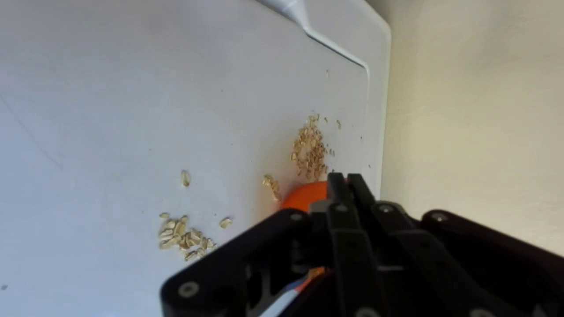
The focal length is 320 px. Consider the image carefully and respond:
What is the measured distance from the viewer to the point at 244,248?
10.1 cm

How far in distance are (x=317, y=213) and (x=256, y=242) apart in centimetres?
3.8

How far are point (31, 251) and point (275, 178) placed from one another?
0.585 ft

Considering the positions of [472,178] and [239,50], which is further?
[472,178]

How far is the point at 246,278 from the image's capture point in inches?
3.65

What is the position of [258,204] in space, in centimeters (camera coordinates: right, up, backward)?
(-2.2, -3.7, -26.7)

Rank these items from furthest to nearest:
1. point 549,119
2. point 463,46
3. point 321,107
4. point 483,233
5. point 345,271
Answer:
point 463,46, point 549,119, point 321,107, point 483,233, point 345,271

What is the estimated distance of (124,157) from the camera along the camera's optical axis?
0.172 metres

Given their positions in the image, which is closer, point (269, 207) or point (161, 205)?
point (161, 205)

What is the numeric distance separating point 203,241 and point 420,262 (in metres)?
0.162

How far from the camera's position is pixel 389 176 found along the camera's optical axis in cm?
58.4

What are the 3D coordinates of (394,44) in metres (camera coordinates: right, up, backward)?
(0.190, 0.200, -0.560)

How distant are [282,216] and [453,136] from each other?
1.640 ft

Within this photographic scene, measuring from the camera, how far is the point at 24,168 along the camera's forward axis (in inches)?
5.40

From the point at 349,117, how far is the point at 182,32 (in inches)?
10.32

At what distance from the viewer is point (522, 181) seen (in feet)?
1.594

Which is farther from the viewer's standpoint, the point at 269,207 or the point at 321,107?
the point at 321,107

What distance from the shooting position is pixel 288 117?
11.70 inches

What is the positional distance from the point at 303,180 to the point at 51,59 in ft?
0.754

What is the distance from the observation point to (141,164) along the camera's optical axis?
0.180m

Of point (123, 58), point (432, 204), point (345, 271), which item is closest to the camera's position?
point (345, 271)

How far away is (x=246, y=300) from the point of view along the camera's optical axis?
8.7 cm

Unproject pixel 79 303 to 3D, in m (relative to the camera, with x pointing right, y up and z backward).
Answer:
(-0.100, -0.071, -0.159)
